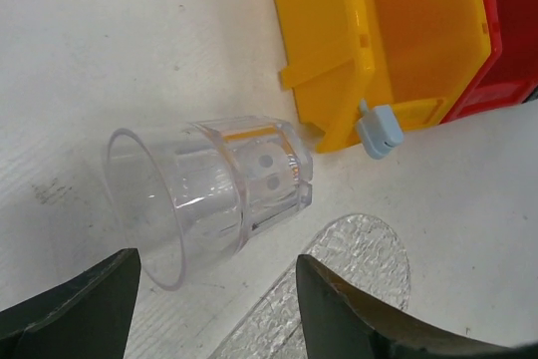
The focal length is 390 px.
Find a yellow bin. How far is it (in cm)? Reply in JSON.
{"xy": [396, 39], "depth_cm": 31.0}
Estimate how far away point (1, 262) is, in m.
0.204
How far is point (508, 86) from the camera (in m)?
0.333
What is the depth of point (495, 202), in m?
0.399
